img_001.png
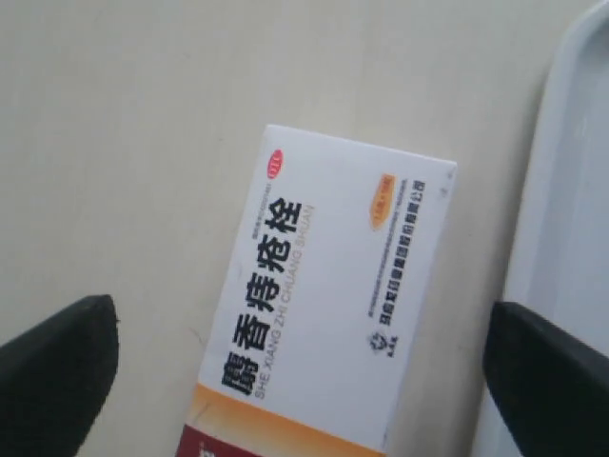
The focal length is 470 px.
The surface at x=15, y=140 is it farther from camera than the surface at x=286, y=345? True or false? True
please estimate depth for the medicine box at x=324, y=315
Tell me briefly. Depth: 12.9cm.
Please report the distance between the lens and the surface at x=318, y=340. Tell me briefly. Estimated at 12.9cm.
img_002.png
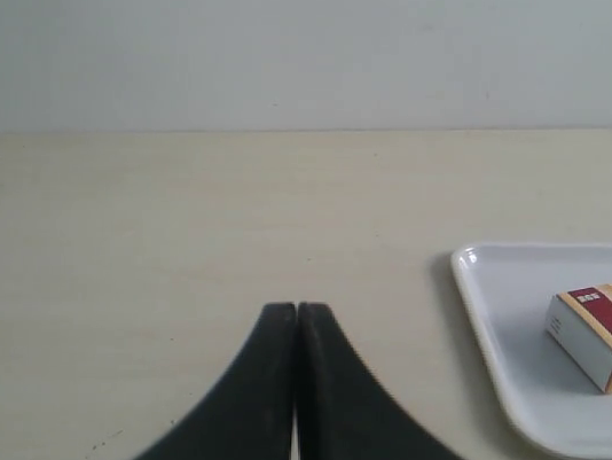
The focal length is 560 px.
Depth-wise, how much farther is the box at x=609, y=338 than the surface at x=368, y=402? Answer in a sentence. That's about 25.2cm.
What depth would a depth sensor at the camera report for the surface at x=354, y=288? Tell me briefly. Estimated at 43.3cm.
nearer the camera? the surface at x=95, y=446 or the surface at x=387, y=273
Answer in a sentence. The surface at x=95, y=446 is closest.
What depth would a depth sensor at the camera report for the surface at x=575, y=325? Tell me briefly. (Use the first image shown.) Somewhere near 14.7cm.
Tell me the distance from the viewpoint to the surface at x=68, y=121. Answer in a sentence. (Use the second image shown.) I'd say 66.3cm.
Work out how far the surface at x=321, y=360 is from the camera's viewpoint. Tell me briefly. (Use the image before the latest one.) Around 12.9cm.
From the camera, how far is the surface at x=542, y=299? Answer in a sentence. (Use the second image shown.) The surface at x=542, y=299 sits about 42.1cm away.
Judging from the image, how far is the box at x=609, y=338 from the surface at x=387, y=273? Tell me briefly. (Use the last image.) 16.0cm or so.
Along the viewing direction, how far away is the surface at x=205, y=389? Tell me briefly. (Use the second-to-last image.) Somewhere near 13.4cm.
